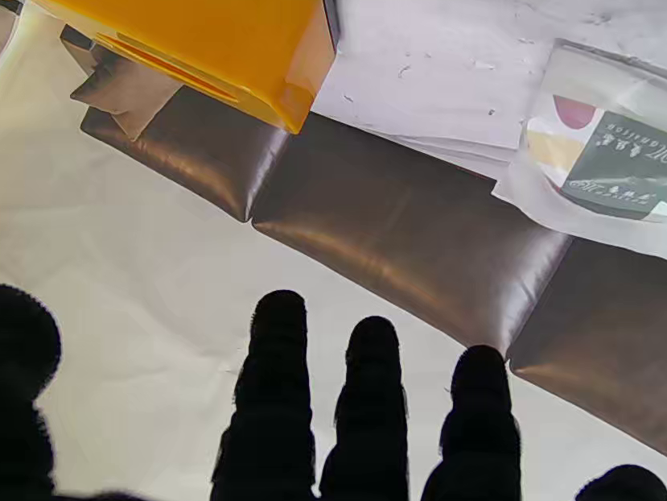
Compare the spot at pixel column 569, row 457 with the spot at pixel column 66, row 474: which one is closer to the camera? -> Depth-wise, of the spot at pixel column 569, row 457 and the spot at pixel column 66, row 474, the nearer is the spot at pixel column 569, row 457.
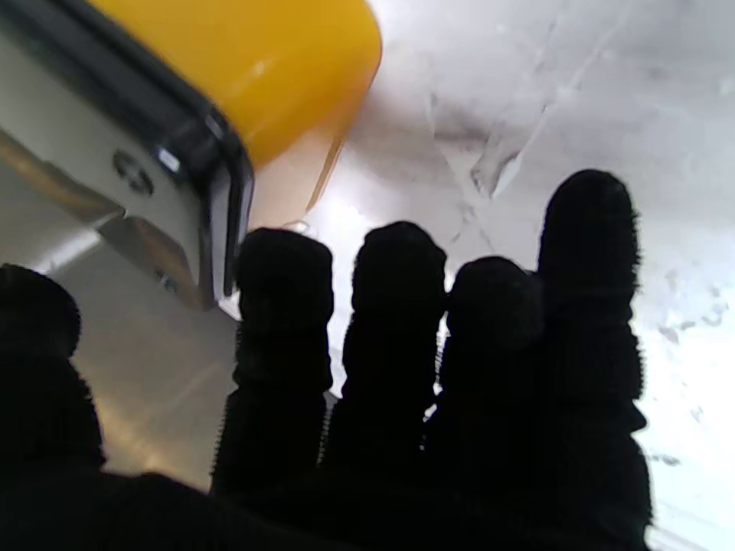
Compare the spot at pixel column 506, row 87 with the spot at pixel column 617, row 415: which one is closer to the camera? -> Depth-wise, of the spot at pixel column 506, row 87 and the spot at pixel column 617, row 415, the nearer is the spot at pixel column 617, row 415.
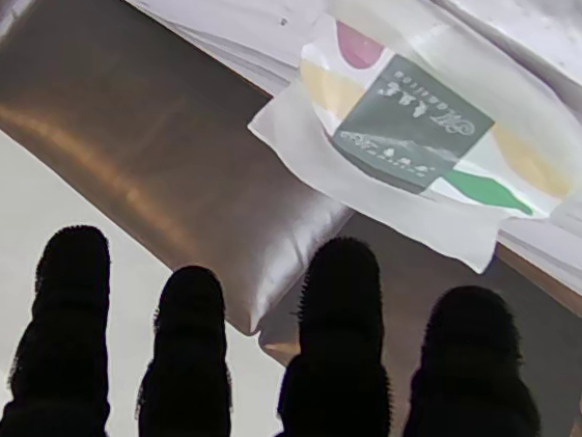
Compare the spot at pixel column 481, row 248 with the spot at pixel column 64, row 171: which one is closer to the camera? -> Depth-wise, of the spot at pixel column 481, row 248 and the spot at pixel column 64, row 171, the nearer is the spot at pixel column 481, row 248.
